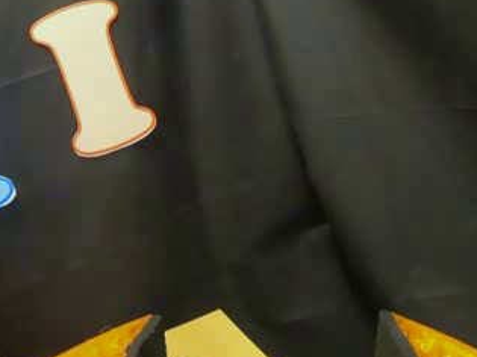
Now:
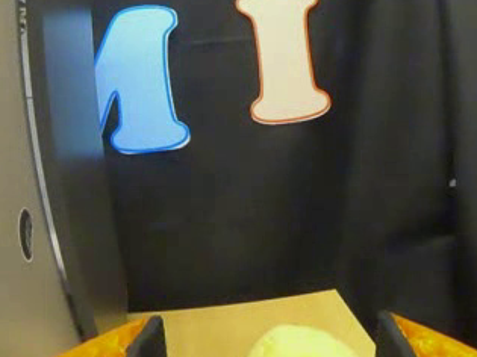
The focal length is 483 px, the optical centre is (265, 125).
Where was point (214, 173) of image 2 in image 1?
[54, 219]
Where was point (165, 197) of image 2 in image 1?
[15, 254]
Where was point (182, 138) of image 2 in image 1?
[7, 192]
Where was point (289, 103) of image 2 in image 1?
[112, 128]
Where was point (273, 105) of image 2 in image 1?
[94, 134]
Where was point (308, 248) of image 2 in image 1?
[180, 272]
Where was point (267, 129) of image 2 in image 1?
[95, 161]
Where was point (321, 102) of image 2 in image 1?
[145, 119]
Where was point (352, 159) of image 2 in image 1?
[197, 169]
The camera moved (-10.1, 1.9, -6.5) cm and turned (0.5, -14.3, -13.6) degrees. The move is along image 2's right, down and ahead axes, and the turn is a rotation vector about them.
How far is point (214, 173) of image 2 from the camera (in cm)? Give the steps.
In image 1: (54, 219)
Lens distortion: too large to triangulate
Depth ≈ 90.9 cm
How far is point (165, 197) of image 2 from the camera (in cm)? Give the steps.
In image 1: (15, 254)
Lens distortion: too large to triangulate
Depth ≈ 88.2 cm
